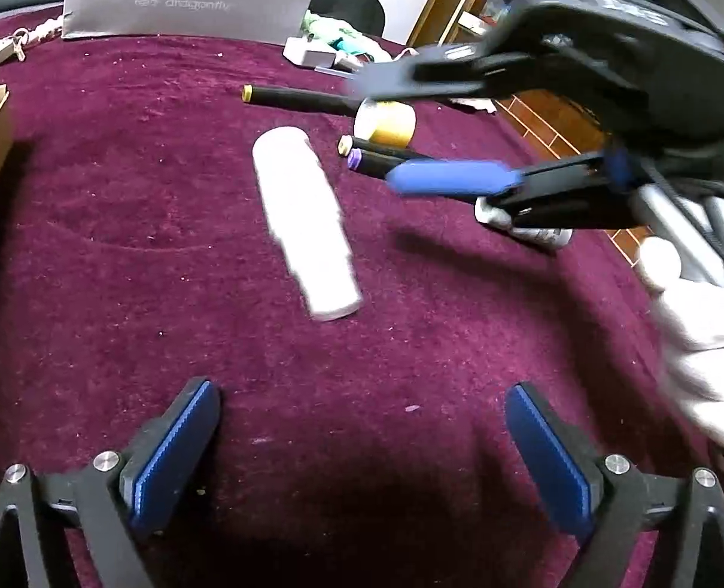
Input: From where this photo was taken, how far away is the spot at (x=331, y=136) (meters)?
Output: From the lens, the spot at (x=331, y=136) is about 0.250 meters away.
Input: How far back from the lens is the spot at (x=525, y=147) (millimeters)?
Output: The distance between the lens and the spot at (x=525, y=147) is 422 millimeters.
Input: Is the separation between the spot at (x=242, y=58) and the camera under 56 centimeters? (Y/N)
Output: Y
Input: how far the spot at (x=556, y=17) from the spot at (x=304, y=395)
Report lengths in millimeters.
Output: From the spot at (x=556, y=17) to the spot at (x=304, y=395) it is 143 millimeters.
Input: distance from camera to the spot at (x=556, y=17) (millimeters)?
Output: The range from the camera to the spot at (x=556, y=17) is 64 millimeters.
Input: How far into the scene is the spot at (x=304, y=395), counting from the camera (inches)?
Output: The depth of the spot at (x=304, y=395) is 5.0 inches.
